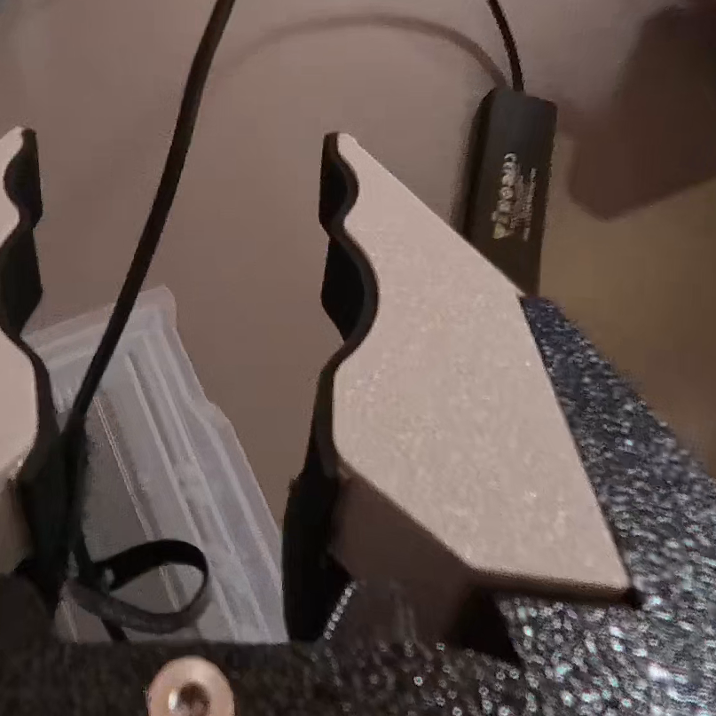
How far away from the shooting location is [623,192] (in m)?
0.37

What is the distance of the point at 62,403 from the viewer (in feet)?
0.79

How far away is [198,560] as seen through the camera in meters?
0.23

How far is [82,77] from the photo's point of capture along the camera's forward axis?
26.6 cm

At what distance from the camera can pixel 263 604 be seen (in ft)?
0.78

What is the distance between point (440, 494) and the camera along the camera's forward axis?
0.08 m

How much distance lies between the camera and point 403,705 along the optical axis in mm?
58
